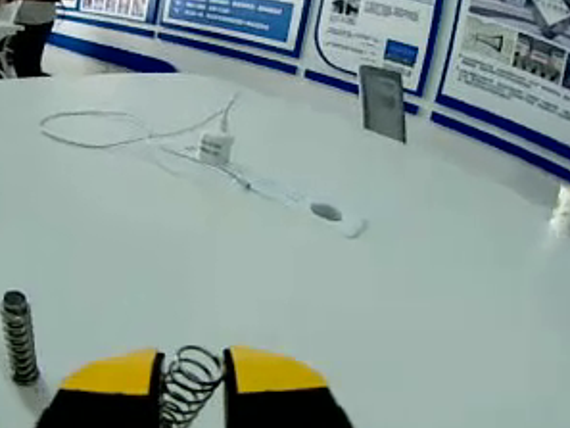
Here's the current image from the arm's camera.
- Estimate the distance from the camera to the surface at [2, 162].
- 36 cm
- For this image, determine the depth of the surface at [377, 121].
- 131 cm
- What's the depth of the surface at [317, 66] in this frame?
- 224 cm
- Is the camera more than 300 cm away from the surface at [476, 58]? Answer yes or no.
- no
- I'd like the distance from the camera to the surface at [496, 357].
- 30 cm
